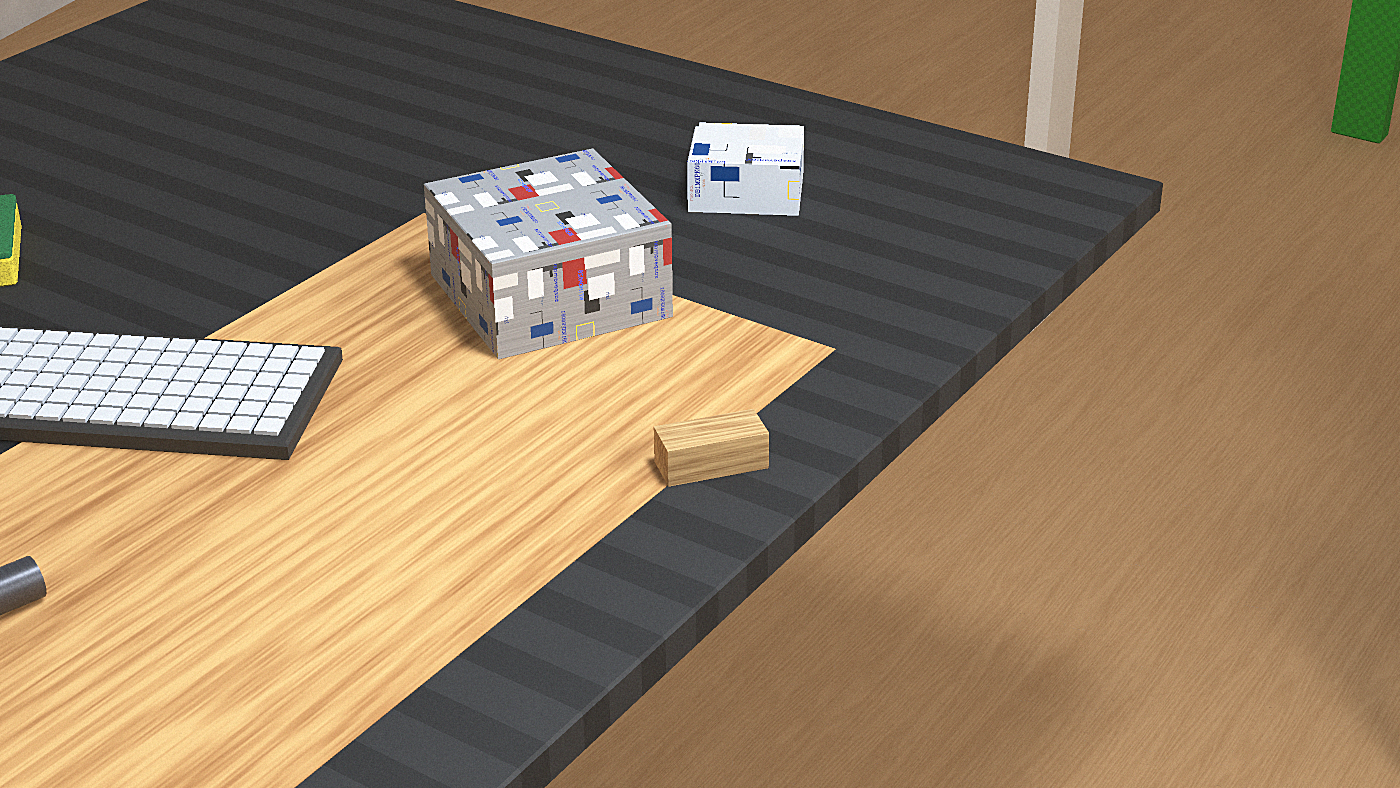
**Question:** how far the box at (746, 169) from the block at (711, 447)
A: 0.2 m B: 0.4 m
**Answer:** B

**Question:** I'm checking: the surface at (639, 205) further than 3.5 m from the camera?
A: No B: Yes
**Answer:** A

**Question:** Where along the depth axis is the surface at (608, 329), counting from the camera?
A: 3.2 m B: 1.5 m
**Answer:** B

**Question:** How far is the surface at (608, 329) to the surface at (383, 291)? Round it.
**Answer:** 0.2 m

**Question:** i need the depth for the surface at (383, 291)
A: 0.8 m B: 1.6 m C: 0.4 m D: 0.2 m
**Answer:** B

